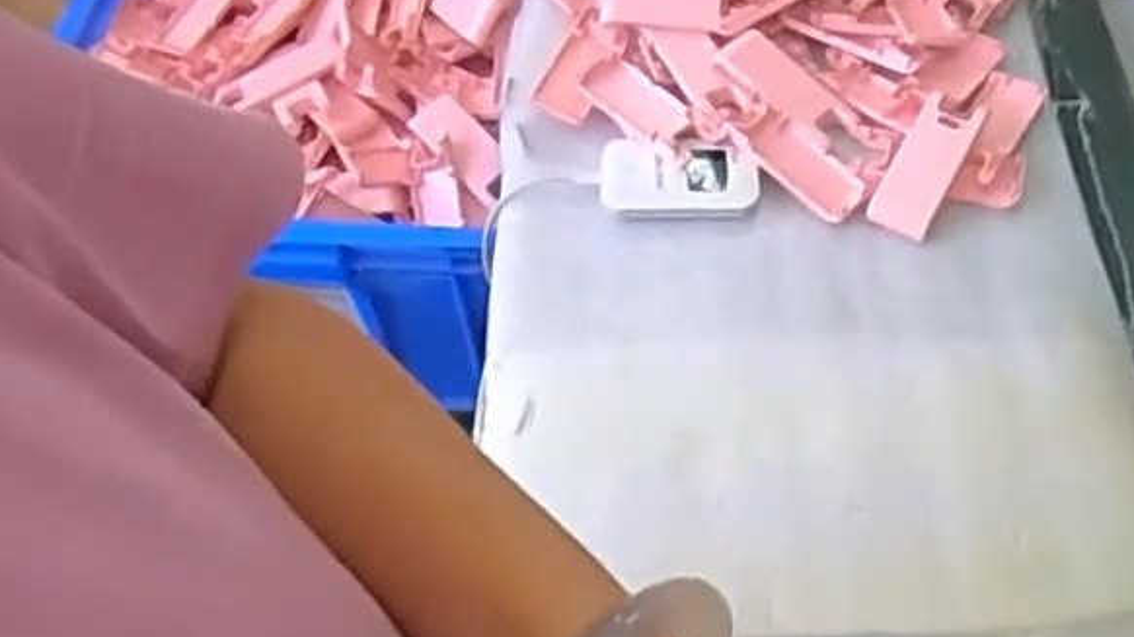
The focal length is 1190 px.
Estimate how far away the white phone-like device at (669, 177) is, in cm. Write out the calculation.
Opposite edges: (599, 176), (761, 179)
True size ~ 10.0 cm
Size in pixels = sqrt((761 - 599)**2 + (179 - 176)**2) = 162 px
Distance = focal length * true size / size in pixels = 1190 * 10.0 / 162 = 73.5 cm
